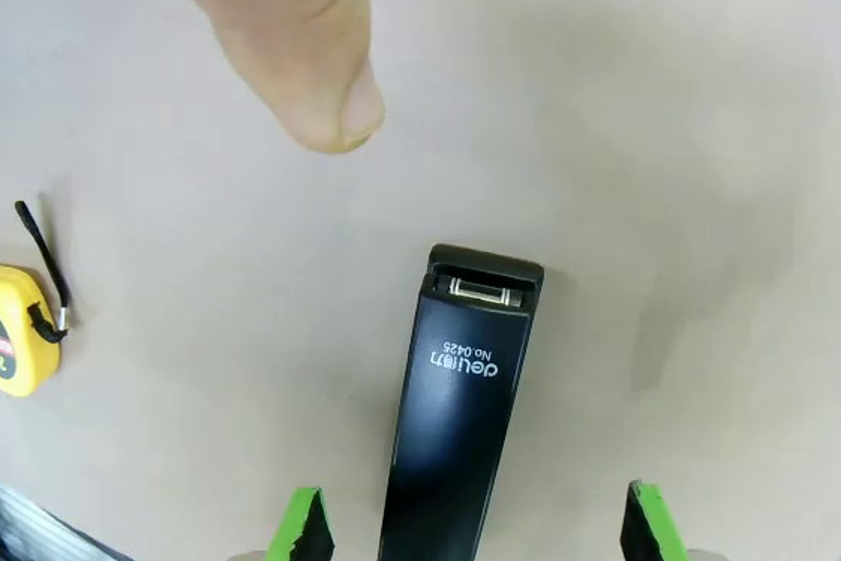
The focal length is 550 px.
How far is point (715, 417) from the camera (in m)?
0.170
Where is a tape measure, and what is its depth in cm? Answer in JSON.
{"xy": [17, 351], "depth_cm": 17.0}
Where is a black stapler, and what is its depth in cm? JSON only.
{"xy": [457, 455], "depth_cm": 13.3}
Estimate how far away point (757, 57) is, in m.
0.118
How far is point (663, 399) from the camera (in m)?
0.169
